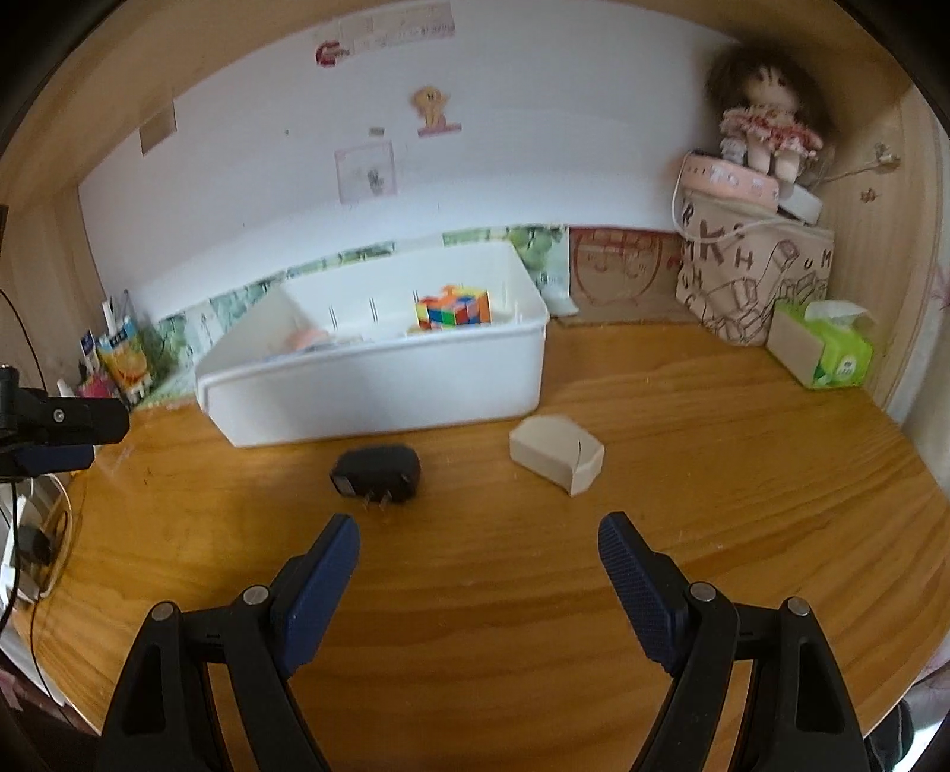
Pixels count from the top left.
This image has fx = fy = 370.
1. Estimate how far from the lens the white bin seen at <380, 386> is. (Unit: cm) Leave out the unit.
25.5
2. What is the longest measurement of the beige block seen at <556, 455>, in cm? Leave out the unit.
6.3
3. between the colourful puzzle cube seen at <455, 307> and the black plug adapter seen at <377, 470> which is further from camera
colourful puzzle cube
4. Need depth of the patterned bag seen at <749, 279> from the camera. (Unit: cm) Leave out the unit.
29.6
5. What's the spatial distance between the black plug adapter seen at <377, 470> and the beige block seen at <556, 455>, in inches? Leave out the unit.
4.5
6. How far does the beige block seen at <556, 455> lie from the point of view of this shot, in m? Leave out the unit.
0.223
